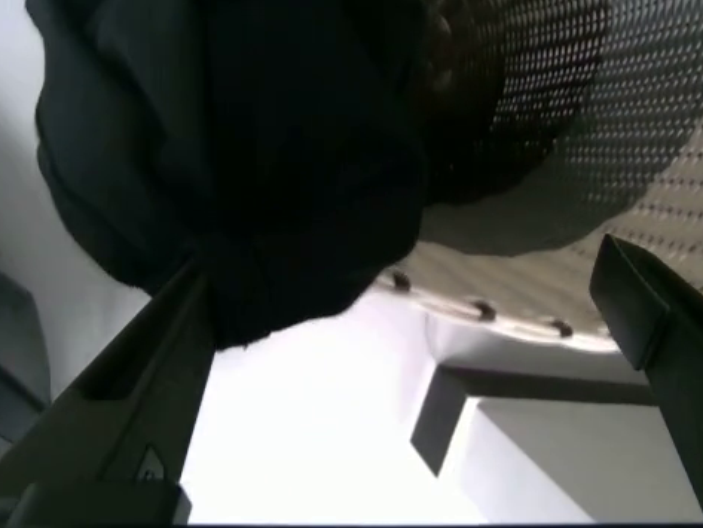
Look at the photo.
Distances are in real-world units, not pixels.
Q1. How far is the spot at pixel [452, 30] from the spot at pixel [11, 109]? Reply in plain English.
A1. The spot at pixel [452, 30] and the spot at pixel [11, 109] are 49.1 centimetres apart.

Q2. depth from camera for the spot at pixel [222, 417]
Reply in plain English.
A2. From the viewpoint of this photo, the spot at pixel [222, 417] is 66.6 centimetres away.

Q3. Between the spot at pixel [222, 417] and the spot at pixel [578, 286], what's the distance? Reply in plain English.
A3. Taking depth into account, the spot at pixel [222, 417] and the spot at pixel [578, 286] are 52.9 centimetres apart.

Q4. Say the depth of the spot at pixel [11, 109]. Reply in plain English.
A4. In camera coordinates, the spot at pixel [11, 109] has a depth of 48.6 centimetres.

Q5. So which is further, the spot at pixel [520, 133] or the spot at pixel [393, 369]? Reply in plain English.
A5. Of the spot at pixel [520, 133] and the spot at pixel [393, 369], the one sitting further away is the spot at pixel [393, 369].

Q6. How far are the spot at pixel [510, 121] and the spot at pixel [393, 369] from each other? Reply in plain English.
A6. The estimated distance from the spot at pixel [393, 369] to the spot at pixel [510, 121] is 39.7 centimetres.

